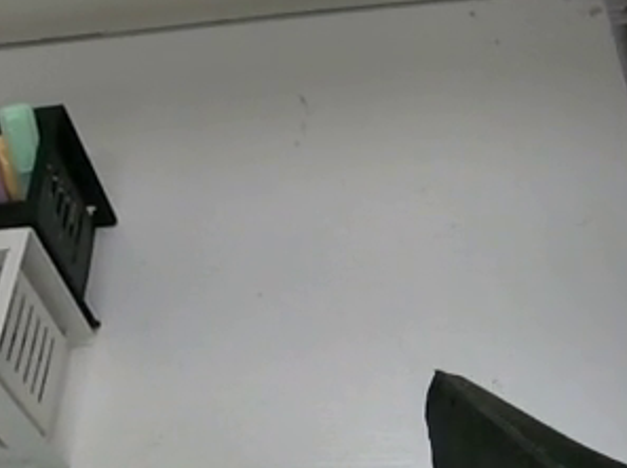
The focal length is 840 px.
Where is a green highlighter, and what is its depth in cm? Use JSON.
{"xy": [15, 119], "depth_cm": 55.6}
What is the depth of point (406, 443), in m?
0.527
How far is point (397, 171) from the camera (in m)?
0.659
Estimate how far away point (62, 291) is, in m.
0.573
